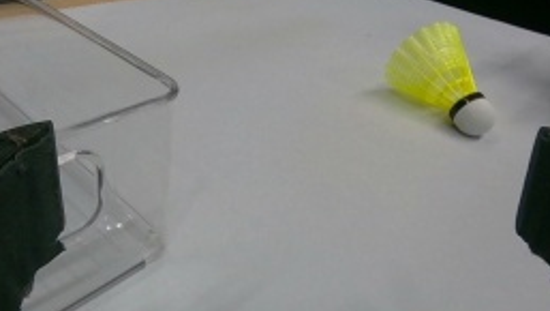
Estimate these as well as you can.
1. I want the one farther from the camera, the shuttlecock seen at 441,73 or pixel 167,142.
The shuttlecock seen at 441,73
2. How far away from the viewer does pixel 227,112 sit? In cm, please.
31.2 cm
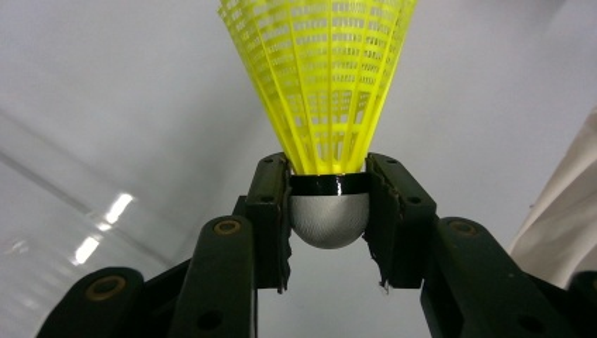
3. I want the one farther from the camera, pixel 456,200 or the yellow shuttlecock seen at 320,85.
Pixel 456,200
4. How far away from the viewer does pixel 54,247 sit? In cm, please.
22.5 cm
